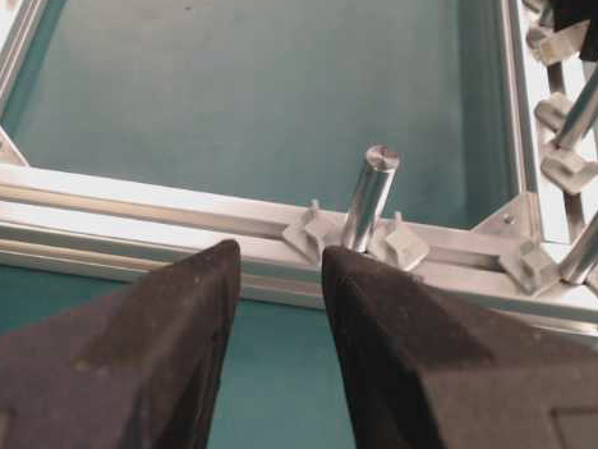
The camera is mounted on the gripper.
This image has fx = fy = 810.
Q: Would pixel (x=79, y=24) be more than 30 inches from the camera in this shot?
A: Nope.
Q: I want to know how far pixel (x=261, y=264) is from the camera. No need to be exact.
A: The depth is 32 centimetres.
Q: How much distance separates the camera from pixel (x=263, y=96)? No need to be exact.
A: 40 centimetres or so.
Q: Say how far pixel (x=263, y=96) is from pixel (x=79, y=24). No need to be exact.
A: Around 10 centimetres, point to point.
